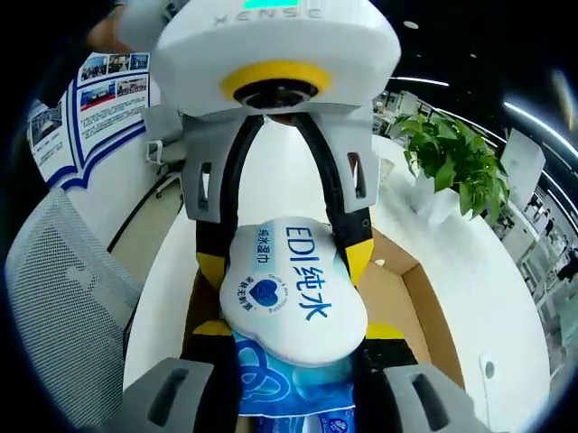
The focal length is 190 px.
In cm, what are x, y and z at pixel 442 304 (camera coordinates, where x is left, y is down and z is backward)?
(-27.1, 13.4, -26.4)

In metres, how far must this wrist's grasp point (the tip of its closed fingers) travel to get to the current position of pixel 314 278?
0.041

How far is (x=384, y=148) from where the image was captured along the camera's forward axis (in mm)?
1037

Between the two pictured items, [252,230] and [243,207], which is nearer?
[252,230]

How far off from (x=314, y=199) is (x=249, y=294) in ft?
1.237

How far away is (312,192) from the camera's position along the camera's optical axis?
46.8 centimetres

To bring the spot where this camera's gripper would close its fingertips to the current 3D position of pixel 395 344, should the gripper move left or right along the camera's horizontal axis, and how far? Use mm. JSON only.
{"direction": "right", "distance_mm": 34}

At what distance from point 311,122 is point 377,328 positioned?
0.111 metres

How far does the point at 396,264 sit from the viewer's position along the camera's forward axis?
24.6 cm

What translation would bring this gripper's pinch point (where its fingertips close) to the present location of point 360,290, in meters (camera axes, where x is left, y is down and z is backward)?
(-0.050, 0.001, -0.046)

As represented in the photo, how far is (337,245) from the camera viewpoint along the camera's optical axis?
0.410ft

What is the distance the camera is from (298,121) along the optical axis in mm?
85

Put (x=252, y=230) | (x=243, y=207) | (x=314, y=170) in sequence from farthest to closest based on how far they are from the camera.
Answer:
(x=314, y=170) → (x=243, y=207) → (x=252, y=230)

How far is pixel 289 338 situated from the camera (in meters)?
0.074

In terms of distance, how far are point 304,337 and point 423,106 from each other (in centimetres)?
720.8

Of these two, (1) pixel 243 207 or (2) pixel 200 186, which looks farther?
(1) pixel 243 207

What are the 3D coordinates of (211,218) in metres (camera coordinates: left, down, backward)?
(0.050, -0.008, -0.102)

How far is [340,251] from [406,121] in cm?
48.4

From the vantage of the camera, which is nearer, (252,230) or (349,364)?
(349,364)

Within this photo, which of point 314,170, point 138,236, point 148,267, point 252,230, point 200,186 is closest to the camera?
point 200,186

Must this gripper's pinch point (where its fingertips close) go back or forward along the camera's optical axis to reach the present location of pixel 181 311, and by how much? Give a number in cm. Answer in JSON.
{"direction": "forward", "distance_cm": 8.0}

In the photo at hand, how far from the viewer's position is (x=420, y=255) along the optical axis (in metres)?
0.352

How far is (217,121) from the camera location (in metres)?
0.075

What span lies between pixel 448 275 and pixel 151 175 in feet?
7.546

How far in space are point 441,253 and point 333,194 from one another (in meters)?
0.430

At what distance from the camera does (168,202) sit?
5.056 ft

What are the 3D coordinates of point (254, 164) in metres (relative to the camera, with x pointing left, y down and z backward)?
(0.136, -0.211, -0.550)
